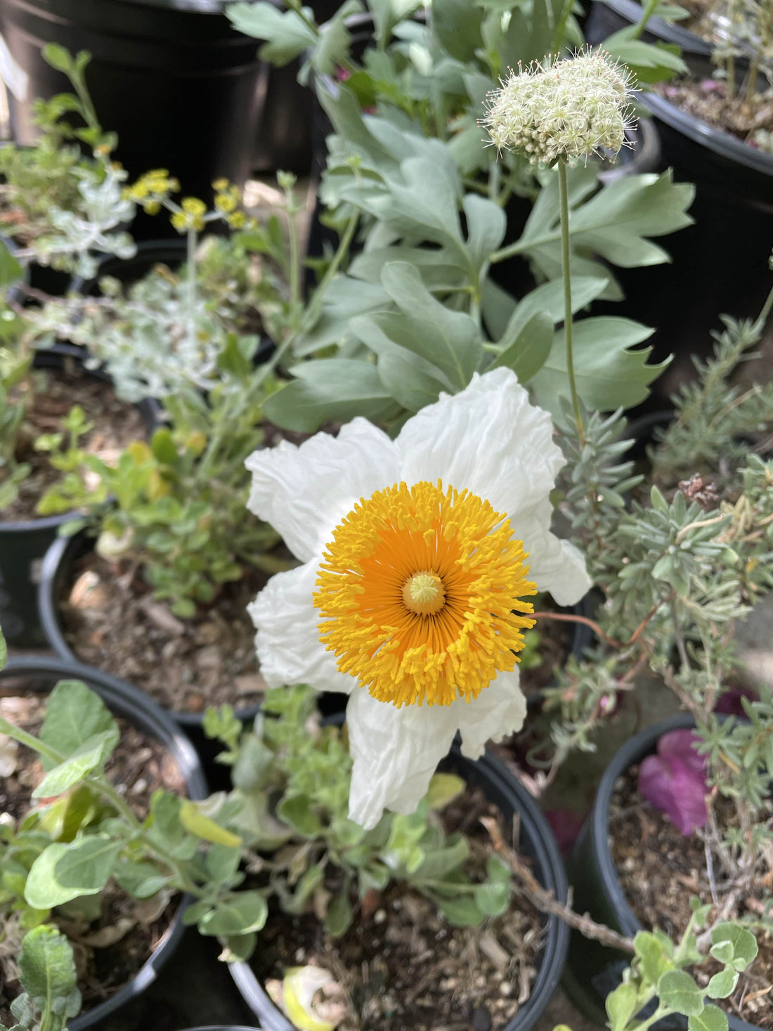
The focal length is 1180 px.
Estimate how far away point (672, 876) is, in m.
0.467
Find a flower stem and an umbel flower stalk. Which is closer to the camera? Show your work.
Flower stem: at (569, 296), depth ≈ 32.6 cm
Umbel flower stalk: at (562, 136), depth ≈ 28.7 cm
Comparison: 28.7 < 32.6
Closer: umbel flower stalk
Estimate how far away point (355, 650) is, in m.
0.333
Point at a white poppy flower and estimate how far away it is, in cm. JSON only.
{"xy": [413, 576], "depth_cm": 35.3}
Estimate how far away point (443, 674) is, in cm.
33.1
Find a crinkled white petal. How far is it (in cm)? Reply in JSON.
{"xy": [499, 468], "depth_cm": 34.7}
